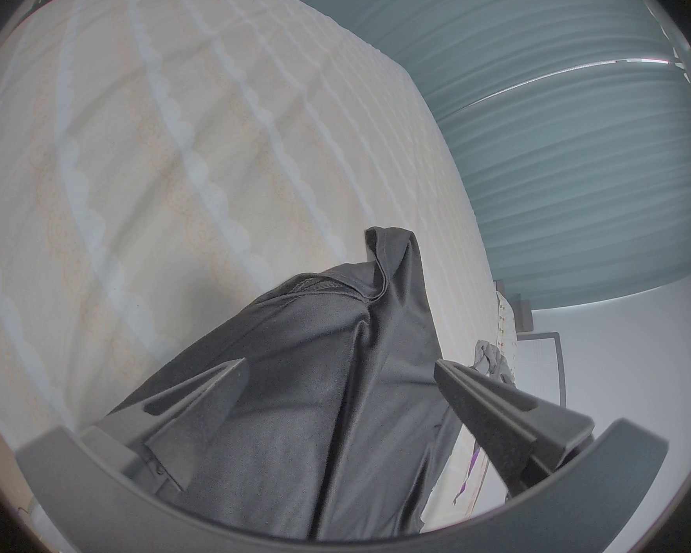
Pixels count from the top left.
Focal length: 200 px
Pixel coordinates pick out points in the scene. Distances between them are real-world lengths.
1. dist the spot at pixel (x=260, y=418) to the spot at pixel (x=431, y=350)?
258 mm or so.
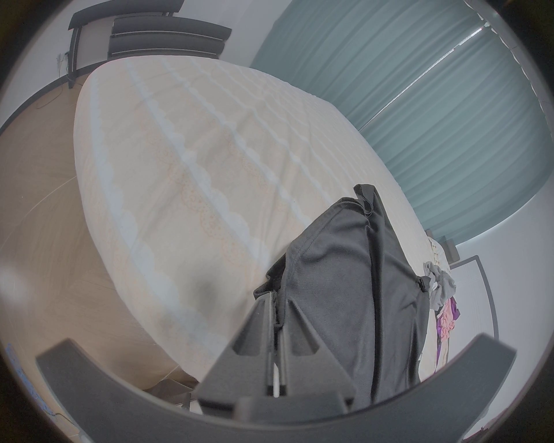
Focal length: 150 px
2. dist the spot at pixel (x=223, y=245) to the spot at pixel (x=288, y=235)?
67 mm or so.
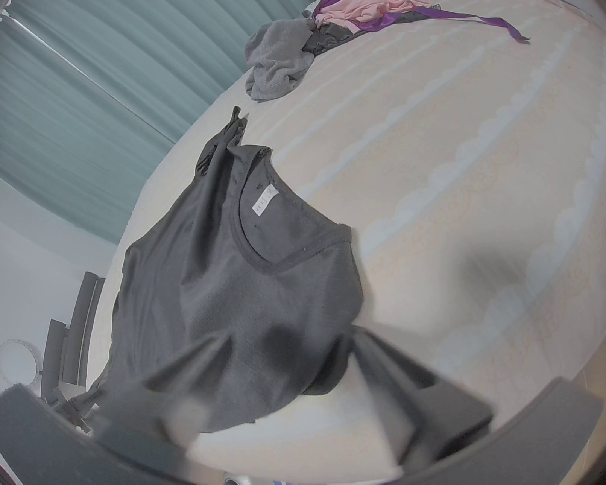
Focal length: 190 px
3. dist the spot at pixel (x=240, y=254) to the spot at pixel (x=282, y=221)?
49 mm or so.
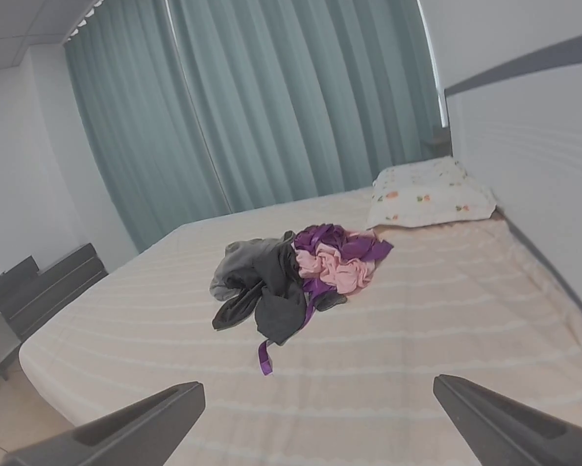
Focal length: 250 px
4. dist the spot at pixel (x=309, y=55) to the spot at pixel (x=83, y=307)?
1937 mm or so.
